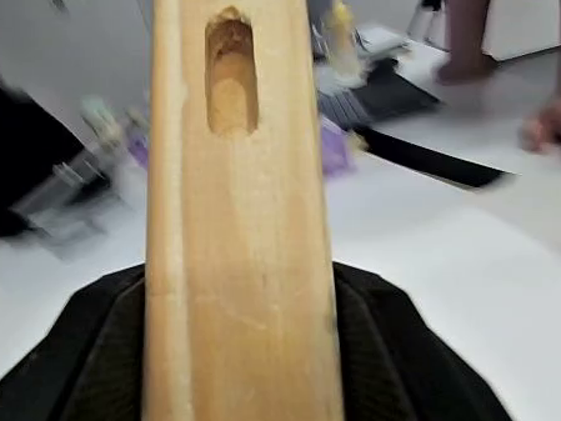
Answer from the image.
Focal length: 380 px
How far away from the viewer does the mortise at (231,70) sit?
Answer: It's about 100 millimeters away.
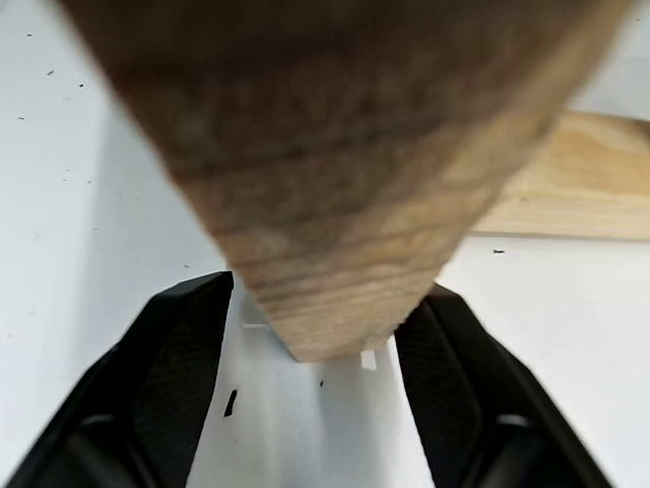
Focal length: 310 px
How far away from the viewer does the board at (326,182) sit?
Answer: It's about 39 millimeters away.
